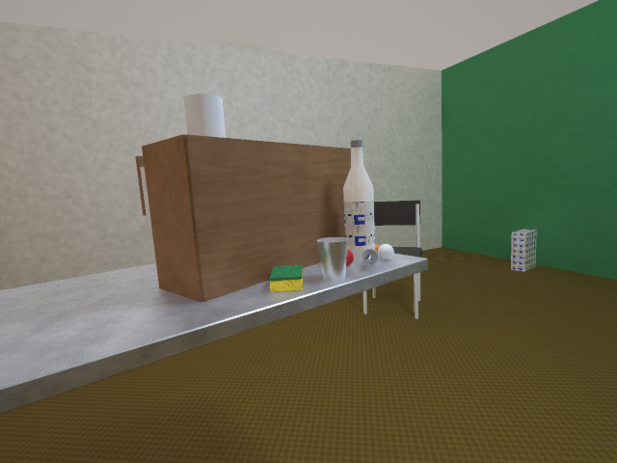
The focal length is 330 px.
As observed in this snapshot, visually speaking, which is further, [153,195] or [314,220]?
[314,220]

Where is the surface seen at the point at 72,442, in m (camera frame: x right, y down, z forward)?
(-1.000, 0.894, 1.399)

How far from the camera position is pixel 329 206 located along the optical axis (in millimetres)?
864

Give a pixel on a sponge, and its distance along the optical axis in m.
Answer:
[286, 279], 0.621 m

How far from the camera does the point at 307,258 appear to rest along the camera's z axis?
80.5 cm

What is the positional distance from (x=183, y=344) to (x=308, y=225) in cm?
41.6

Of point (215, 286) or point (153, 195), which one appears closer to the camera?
point (215, 286)

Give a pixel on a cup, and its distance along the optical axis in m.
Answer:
(333,258), 0.666 m

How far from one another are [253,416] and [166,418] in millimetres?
404

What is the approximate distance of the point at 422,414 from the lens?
1442mm

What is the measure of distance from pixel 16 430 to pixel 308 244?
5.647 ft

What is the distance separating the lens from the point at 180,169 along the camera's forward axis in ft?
1.883

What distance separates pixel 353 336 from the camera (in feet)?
7.281

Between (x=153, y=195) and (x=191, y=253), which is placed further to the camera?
(x=153, y=195)

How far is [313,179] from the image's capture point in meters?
0.812

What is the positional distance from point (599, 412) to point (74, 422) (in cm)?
231.1

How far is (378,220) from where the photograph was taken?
2825 mm

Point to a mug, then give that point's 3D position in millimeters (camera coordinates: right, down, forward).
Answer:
(204, 115), at (-201, -225, 639)

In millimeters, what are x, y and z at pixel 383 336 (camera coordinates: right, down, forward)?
(497, 696, 2194)

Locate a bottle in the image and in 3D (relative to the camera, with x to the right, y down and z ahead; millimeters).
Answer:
(359,205), at (125, -63, 812)

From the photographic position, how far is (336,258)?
667mm
